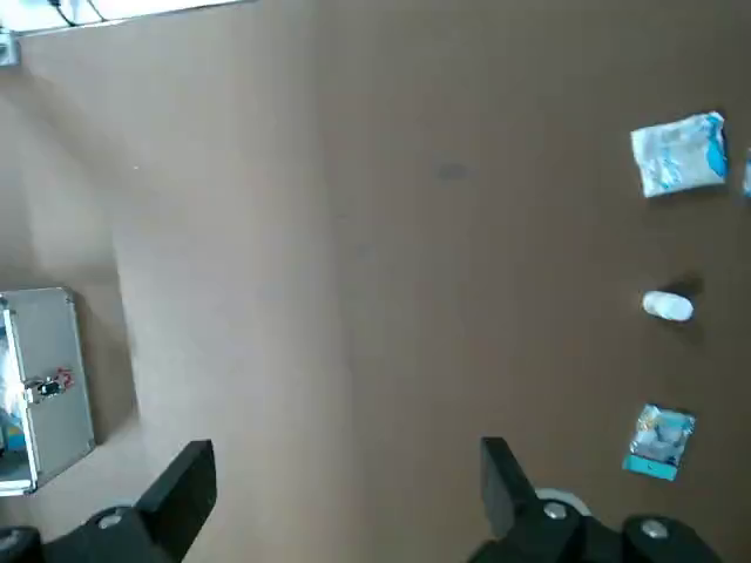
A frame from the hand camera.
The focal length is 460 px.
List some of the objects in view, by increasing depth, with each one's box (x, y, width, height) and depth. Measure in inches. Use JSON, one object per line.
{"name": "white bottle", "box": [642, 291, 52, 30], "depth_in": 22.9}
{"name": "silver metal case", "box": [0, 287, 95, 209], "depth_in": 23.0}
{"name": "white blue plastic package", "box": [631, 111, 97, 86], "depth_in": 23.4}
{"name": "blue plastic packet", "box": [623, 405, 73, 76], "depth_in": 25.2}

